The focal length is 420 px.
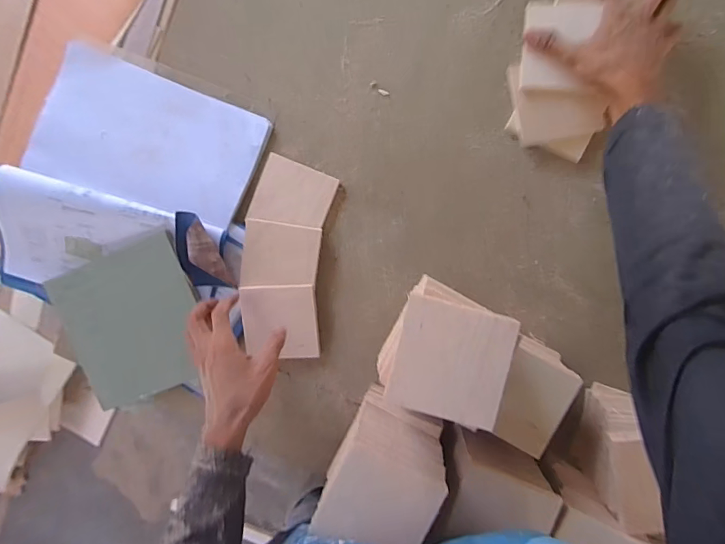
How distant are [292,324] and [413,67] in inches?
14.82

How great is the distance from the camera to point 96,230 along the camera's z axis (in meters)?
0.594

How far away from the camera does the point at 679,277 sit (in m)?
0.337

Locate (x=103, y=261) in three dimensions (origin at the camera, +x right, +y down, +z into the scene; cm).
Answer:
(-35.9, -1.7, 61.3)

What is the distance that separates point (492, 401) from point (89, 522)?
1.781m

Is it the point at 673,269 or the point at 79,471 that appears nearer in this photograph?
the point at 673,269

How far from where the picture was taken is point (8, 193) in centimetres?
57.0

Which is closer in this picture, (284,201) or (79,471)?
(284,201)

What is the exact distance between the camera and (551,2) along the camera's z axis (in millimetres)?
495

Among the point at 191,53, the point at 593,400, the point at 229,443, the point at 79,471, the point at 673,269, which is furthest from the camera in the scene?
the point at 79,471

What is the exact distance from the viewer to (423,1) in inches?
20.62

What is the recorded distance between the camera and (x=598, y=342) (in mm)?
544

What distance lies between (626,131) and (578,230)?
0.501 ft

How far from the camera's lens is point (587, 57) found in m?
0.437

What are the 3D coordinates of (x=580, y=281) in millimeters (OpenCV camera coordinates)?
(284, 11, 539)

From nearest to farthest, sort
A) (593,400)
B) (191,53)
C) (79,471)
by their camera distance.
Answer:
(593,400), (191,53), (79,471)

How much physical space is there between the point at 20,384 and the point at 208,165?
4.573 ft

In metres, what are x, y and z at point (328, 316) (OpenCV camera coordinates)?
(-0.045, 0.060, 0.591)

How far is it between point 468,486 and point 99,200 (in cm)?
56.5

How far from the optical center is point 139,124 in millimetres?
586

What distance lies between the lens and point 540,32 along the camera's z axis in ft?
1.552

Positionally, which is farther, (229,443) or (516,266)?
(516,266)

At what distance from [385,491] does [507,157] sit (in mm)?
408
